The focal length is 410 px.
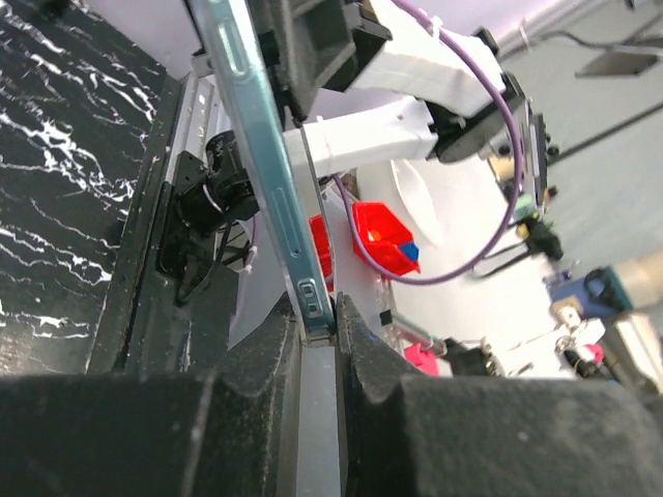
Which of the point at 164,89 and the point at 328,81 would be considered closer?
the point at 328,81

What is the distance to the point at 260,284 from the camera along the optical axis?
1.904 ft

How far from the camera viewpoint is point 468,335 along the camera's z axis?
88.28 inches

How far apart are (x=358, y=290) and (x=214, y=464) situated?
778mm

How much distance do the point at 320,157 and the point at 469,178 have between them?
240.8 cm

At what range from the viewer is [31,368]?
1.030 feet

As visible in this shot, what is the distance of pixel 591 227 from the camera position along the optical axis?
227.0 centimetres

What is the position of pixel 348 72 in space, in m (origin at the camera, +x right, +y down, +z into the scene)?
(0.018, -0.130, 0.295)

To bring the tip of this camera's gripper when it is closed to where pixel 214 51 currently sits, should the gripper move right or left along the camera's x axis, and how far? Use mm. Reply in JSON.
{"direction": "left", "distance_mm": 18}

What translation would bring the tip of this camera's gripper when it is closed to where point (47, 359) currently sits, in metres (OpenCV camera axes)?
(-0.223, 0.069, 0.176)

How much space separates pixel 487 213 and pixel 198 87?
2171 millimetres

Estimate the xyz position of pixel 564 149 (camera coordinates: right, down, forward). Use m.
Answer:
(1.510, -0.643, 2.525)

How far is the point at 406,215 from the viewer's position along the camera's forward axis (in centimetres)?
110.8

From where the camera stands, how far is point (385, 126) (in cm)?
45.9

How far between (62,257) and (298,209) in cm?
36.2

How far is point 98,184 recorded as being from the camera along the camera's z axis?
1.424ft

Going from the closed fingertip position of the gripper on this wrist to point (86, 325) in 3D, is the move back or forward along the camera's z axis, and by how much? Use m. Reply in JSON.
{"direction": "forward", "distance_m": 0.212}

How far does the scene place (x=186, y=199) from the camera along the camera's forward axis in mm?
494

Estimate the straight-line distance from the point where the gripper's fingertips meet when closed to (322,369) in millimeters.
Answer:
486

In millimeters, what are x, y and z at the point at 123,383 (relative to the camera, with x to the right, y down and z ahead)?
(-17, 11, 33)

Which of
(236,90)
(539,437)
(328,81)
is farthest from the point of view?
(328,81)

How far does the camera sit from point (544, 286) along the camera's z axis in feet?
7.030

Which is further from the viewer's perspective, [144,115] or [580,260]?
[580,260]

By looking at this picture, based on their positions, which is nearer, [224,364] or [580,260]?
[224,364]

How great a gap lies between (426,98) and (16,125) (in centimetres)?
40.0

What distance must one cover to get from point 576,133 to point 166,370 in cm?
286.5

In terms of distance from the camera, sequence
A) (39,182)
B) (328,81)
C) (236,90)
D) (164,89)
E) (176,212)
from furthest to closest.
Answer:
(164,89) > (176,212) > (39,182) > (328,81) > (236,90)
